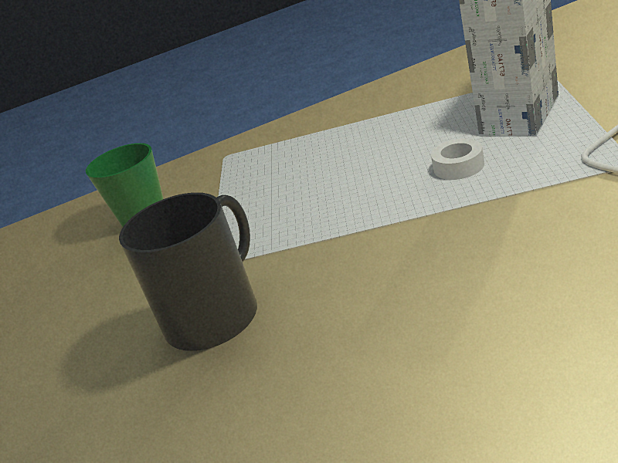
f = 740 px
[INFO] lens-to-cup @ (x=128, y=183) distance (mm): 794
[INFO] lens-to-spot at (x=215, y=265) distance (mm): 593
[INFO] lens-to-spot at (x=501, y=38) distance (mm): 734
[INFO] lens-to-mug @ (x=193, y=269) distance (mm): 583
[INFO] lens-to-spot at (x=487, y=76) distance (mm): 764
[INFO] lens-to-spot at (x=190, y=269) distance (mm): 582
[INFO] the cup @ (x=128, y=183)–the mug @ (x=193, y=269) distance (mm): 249
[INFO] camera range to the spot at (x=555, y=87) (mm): 826
